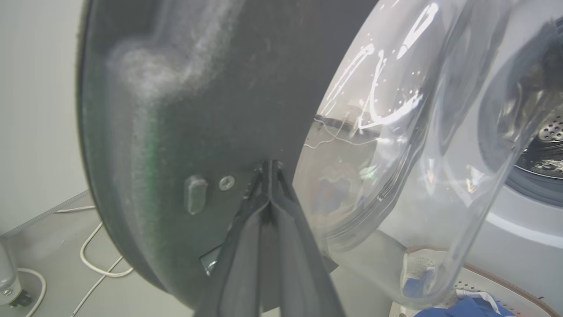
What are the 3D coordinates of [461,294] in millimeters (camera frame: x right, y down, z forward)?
(408, 315, 454)

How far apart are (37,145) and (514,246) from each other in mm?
1202

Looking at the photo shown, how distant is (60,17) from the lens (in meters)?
0.48

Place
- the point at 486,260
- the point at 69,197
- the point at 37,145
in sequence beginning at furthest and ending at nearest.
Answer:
the point at 69,197
the point at 37,145
the point at 486,260

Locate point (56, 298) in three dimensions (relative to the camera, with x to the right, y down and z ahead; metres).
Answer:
(-0.568, 0.372, 0.512)

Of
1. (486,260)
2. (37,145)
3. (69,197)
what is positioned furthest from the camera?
(69,197)

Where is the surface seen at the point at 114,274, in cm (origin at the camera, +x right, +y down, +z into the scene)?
(-44.2, 32.6, 56.2)

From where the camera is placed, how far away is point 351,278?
0.56 m

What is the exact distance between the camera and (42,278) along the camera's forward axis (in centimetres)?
54.6

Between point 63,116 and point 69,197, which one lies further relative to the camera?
point 69,197

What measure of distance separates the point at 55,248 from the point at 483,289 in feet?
3.72

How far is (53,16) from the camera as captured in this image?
1.550 ft

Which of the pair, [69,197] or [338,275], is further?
[69,197]

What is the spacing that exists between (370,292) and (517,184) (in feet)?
1.30

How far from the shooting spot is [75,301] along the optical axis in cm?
50.7

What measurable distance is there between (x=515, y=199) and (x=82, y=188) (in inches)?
46.88

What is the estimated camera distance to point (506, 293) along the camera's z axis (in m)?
0.40

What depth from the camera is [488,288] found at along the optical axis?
0.42m

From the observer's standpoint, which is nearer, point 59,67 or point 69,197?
point 59,67

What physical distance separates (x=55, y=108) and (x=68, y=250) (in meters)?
0.42

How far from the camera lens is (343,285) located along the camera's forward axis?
546 mm

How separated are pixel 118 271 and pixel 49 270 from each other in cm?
21.3

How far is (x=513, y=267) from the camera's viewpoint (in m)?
0.43
